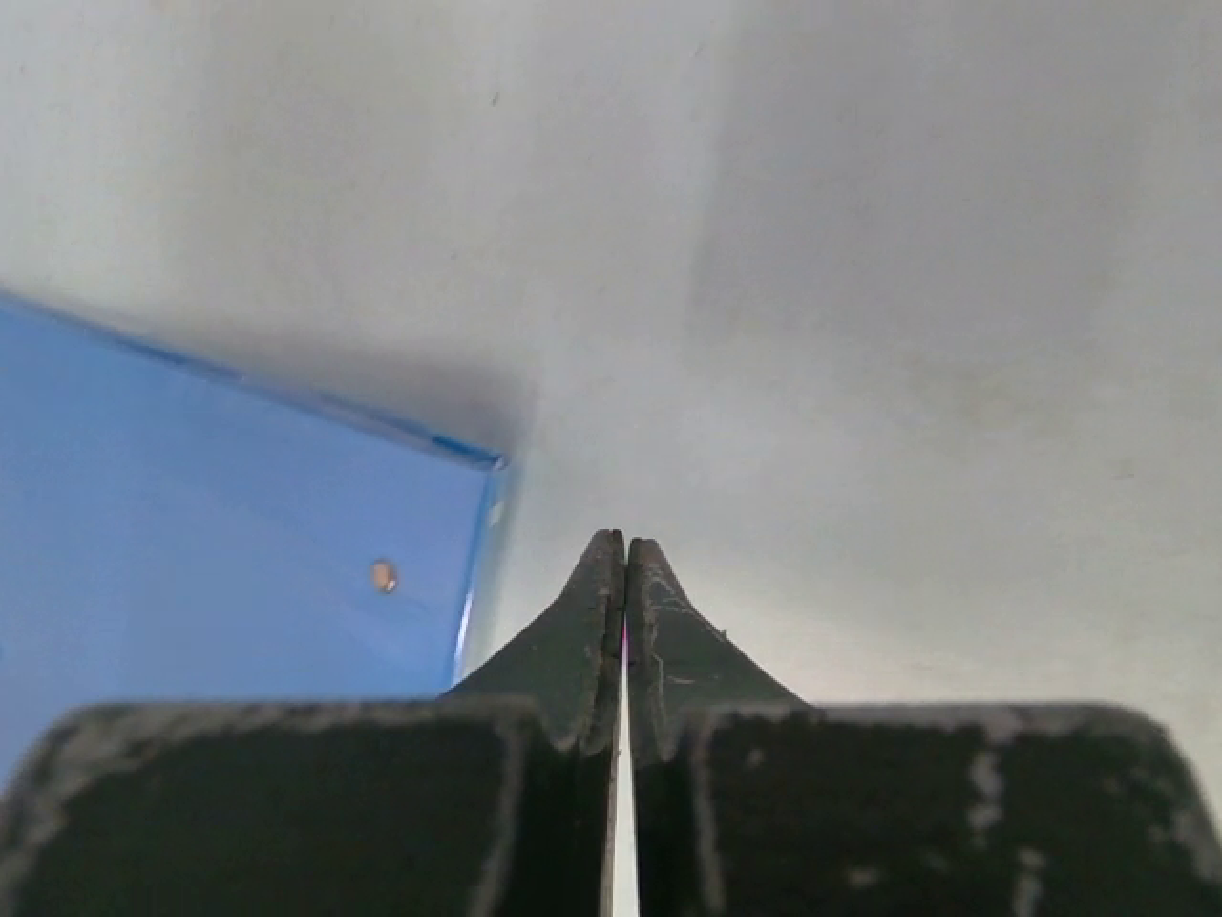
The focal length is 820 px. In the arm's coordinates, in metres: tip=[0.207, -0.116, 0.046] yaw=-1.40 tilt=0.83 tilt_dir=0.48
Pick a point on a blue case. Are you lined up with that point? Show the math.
Blue case: at (159, 507)
Spot straight below the gripper: (688, 521)
Error right in the image ≈ -0.156 m
Error up in the image ≈ -0.003 m
Image right, in the arm's axes = (cos(yaw), sin(yaw)) = (cos(-1.40), sin(-1.40)) = (0.170, -0.985)
Image up, in the arm's axes = (-sin(yaw), cos(yaw)) = (0.985, 0.170)
Move = error right · image right + error up · image up = -0.156 · (0.170, -0.985) + (-0.003) · (0.985, 0.170) = (-0.029, 0.153) m
Goal = tip + move = (0.207, -0.116) + (-0.029, 0.153) = (0.178, 0.037) m
Distance to move = √((-0.029)² + 0.153²) = 0.156 m
Lined up (within 0.02 m)? 0.156 ≥ 0.02, so no
